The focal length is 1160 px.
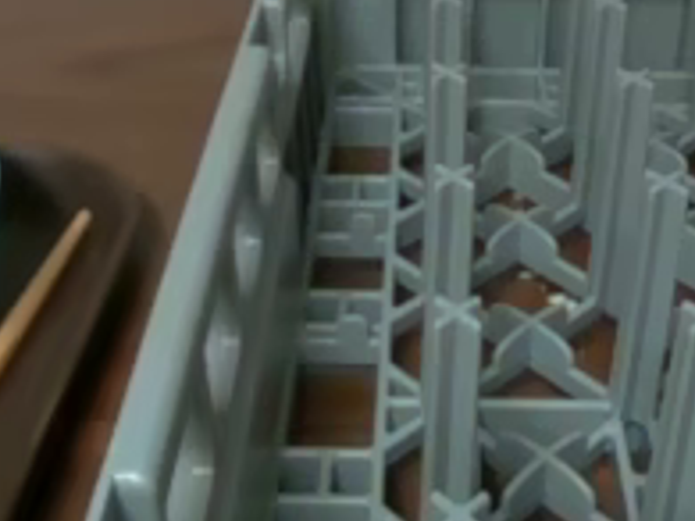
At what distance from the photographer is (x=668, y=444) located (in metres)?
0.256

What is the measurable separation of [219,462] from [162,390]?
1.55 inches

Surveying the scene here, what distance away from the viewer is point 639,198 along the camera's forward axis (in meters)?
0.338

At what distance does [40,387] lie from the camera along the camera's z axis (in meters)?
0.343

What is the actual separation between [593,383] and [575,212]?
0.092 m

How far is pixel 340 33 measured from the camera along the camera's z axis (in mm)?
454

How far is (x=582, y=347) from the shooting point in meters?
0.357

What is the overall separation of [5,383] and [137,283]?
60 millimetres

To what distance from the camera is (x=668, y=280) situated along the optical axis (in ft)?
1.002

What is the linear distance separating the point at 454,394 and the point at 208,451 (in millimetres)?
67

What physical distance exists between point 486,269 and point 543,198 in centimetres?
4.7

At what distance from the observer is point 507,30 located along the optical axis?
47.0cm

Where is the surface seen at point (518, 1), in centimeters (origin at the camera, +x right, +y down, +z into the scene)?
(7.1, -10.7, 46.7)

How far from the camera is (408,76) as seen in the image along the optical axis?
45.9 centimetres

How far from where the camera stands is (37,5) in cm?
57.4

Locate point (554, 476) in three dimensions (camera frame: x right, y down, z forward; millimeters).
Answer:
(54, 55, 300)

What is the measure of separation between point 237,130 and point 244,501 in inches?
3.32

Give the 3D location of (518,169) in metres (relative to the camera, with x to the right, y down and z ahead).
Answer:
(0.064, -0.034, 0.421)
